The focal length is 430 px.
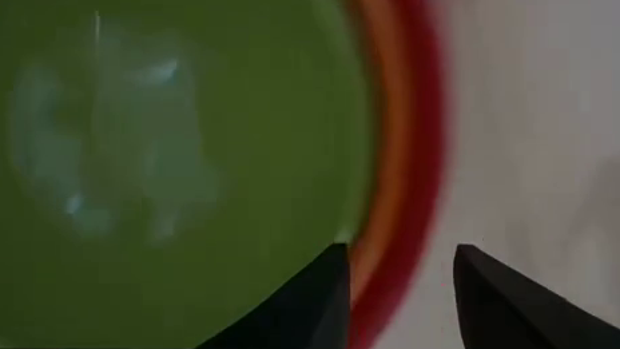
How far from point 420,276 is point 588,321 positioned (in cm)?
18.9

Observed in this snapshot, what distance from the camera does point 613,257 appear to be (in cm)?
23.4

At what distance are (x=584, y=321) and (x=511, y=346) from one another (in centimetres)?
1.3

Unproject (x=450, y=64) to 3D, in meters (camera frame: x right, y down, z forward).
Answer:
(0.074, -0.057, 0.222)

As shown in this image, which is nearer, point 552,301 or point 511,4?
point 552,301

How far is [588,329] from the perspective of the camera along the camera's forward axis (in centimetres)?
5.8

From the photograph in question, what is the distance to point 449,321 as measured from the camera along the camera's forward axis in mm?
249

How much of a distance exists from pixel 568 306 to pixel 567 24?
20.1 centimetres

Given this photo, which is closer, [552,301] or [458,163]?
[552,301]

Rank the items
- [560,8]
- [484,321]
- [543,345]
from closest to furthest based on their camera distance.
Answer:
[543,345], [484,321], [560,8]

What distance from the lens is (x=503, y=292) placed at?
0.238ft

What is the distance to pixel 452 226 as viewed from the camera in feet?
0.780

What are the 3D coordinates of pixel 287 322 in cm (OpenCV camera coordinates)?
(-0.3, 2.2, 6.5)

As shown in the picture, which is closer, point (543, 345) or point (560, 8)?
point (543, 345)

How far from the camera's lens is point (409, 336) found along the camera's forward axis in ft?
0.828

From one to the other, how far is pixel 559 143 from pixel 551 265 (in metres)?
0.072

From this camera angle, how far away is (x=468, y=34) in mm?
218

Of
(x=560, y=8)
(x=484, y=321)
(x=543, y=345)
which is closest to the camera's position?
(x=543, y=345)

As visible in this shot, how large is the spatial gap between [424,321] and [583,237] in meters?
0.105

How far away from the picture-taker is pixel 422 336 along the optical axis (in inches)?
9.93

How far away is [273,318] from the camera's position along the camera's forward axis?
0.067 m

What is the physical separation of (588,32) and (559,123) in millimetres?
49

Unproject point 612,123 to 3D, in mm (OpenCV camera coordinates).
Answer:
(166, -28, 220)
